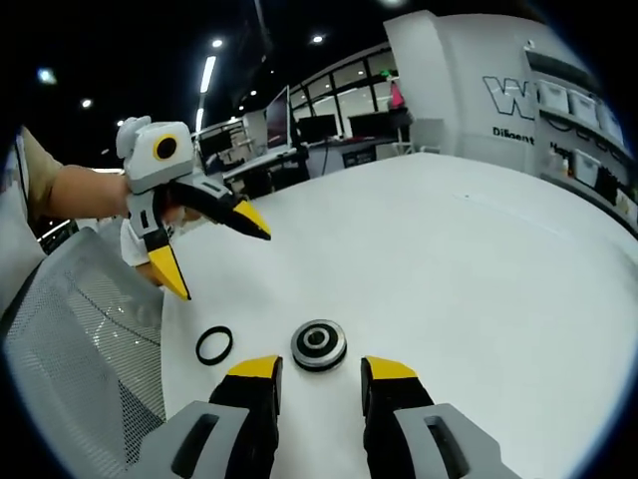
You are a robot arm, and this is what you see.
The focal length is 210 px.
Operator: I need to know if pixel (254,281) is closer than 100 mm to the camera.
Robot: no
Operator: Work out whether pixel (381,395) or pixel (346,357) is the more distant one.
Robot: pixel (346,357)
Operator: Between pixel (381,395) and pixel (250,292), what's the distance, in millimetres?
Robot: approx. 204 mm
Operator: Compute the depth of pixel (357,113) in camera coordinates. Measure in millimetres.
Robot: approx. 3015 mm
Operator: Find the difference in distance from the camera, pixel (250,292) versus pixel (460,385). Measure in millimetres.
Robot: approx. 135 mm
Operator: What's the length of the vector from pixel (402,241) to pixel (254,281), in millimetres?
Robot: approx. 202 mm
